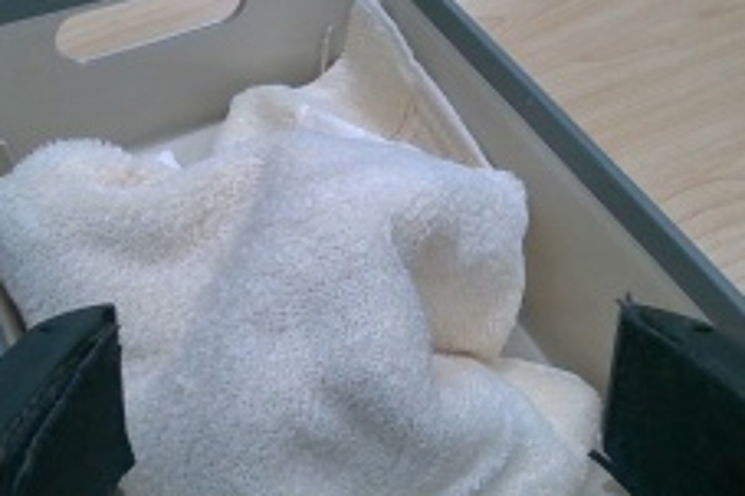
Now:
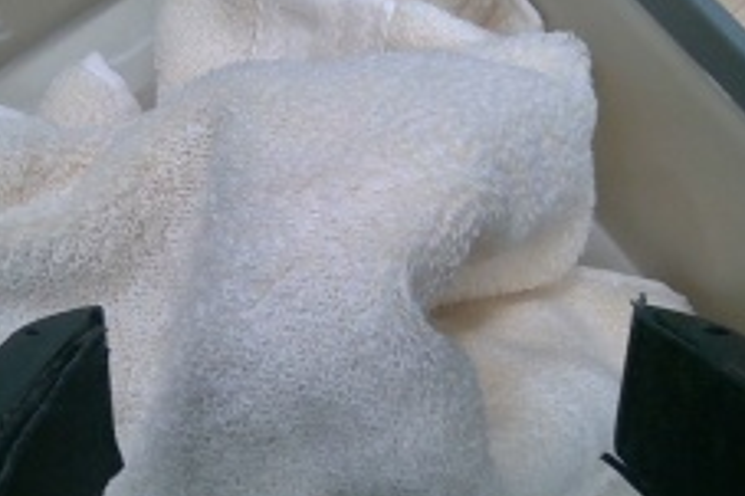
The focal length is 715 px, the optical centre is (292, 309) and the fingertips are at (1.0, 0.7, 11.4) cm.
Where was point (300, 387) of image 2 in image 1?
[309, 289]
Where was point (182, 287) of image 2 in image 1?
[224, 259]
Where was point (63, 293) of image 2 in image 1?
[140, 248]
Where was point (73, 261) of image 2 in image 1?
[155, 223]
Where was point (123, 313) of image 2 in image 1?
[175, 276]
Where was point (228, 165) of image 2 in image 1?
[276, 173]
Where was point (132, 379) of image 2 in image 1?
[173, 320]
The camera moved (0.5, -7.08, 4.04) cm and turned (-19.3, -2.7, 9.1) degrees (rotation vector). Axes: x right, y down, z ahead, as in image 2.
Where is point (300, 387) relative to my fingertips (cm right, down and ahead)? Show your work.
In image 1: (309, 289)
Lens distortion: small
Corrected for the turn = (309, 289) rotated by (19.3, 2.7, -9.1) degrees = (322, 31)
Disparity in y = 31 - 387 = -356 px
Pixels from centre = 31 - 309 = -278 px
Depth = (focal length * move down - pixels from centre * move ahead) / disparity = (715 * (-7.08) - (-278) * 4.04) / (-356) = (-5062.2 - (-1123.12)) / (-356) = -3939.08 / (-356) = 11.1 cm
Right of the camera = (x - centre x) * depth / focal length = (300 - 292) * 11.1 / 715 = 0.1 cm
Down from the camera = (y - centre y) * depth / focal length = (387 - 309) * 11.1 / 715 = 1.2 cm
Offset = (right, down, depth) - fingertips = (0.1, 1.2, 11.1) - (1.0, 0.7, 11.4) = (-0.9, 0.5, -0.3) cm
Between the fingers? yes
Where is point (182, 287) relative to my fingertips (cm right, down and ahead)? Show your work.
In image 1: (224, 259)
Lens distortion: small
Corrected for the turn = (224, 259) rotated by (19.3, 2.7, -9.1) degrees = (226, 13)
Disparity in y = 13 - 287 = -274 px
Pixels from centre = 13 - 309 = -296 px
Depth = (focal length * move down - pixels from centre * move ahead) / disparity = (715 * (-7.08) - (-296) * 4.04) / (-274) = (-5062.2 - (-1195.84)) / (-274) = -3866.36 / (-274) = 14.1 cm
Right of the camera = (x - centre x) * depth / focal length = (182 - 292) * 14.1 / 715 = -2.2 cm
Down from the camera = (y - centre y) * depth / focal length = (287 - 309) * 14.1 / 715 = -0.4 cm
Offset = (right, down, depth) - fingertips = (-2.2, -0.4, 14.1) - (1.0, 0.7, 11.4) = (-3.2, -1.1, 2.7) cm
Between the fingers? no
